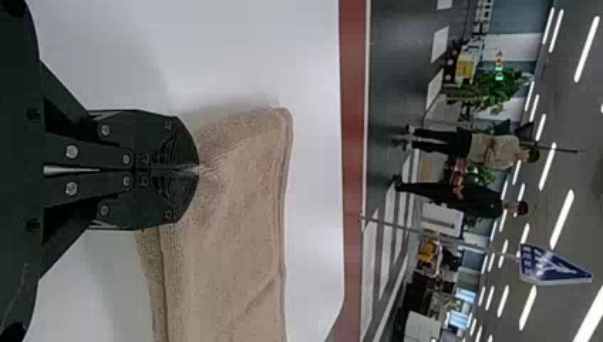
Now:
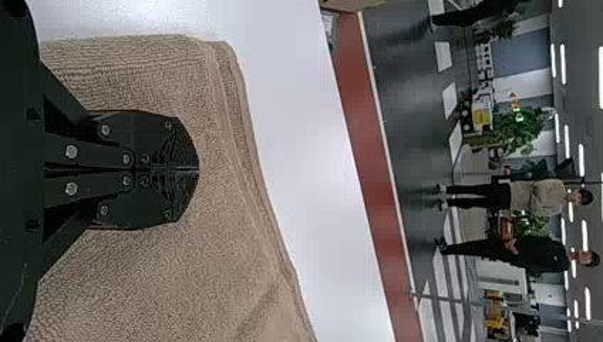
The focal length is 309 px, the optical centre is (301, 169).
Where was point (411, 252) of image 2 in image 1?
[369, 184]
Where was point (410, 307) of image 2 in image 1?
[357, 227]
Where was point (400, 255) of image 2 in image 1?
[358, 183]
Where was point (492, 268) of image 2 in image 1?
[436, 211]
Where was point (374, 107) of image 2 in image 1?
[364, 26]
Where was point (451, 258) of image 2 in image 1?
[403, 195]
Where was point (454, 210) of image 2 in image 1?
[416, 152]
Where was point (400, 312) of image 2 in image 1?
[348, 232]
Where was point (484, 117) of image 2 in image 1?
[467, 70]
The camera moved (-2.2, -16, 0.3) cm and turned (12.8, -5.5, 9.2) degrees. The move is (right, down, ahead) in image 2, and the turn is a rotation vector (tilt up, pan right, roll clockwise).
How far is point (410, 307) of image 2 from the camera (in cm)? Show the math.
In image 1: (357, 227)
Lens distortion: small
With the camera's turn undone = (357, 227) rotated by (-12.8, 5.5, -9.2) degrees = (409, 292)
Parallax in y = 292 - 307 = -15 px
Pixels from centre = 292 - 169 = 123 px
Depth = (focal length * move down - pixels from centre * move ahead) / parallax = (309 * (-16) - 123 * 0.3) / (-15) = (-4944 - 36.9) / (-15) = -4980.9 / (-15) = 332.1 cm
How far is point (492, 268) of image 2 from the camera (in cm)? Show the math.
In image 1: (436, 211)
Lens distortion: small
With the camera's turn undone = (436, 211) rotated by (-12.8, 5.5, -9.2) degrees = (493, 261)
Parallax in y = 261 - 268 = -7 px, too small to triangulate
Estimated depth ≈ 661.3 cm
